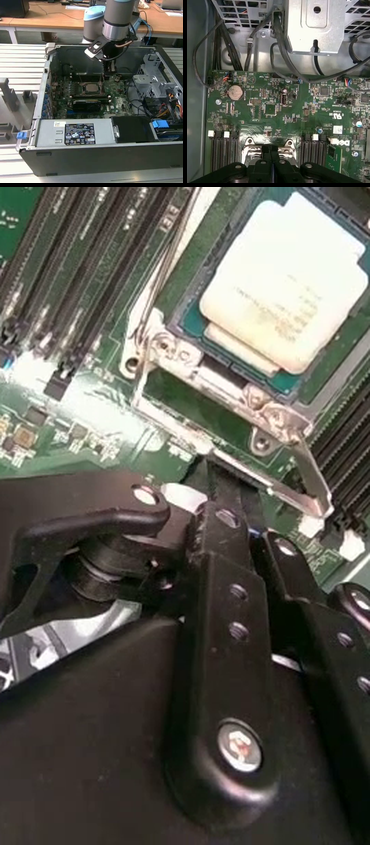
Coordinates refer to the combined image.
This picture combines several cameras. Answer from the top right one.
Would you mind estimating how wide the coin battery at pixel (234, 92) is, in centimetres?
2.0 cm

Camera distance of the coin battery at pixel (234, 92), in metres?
0.204 m

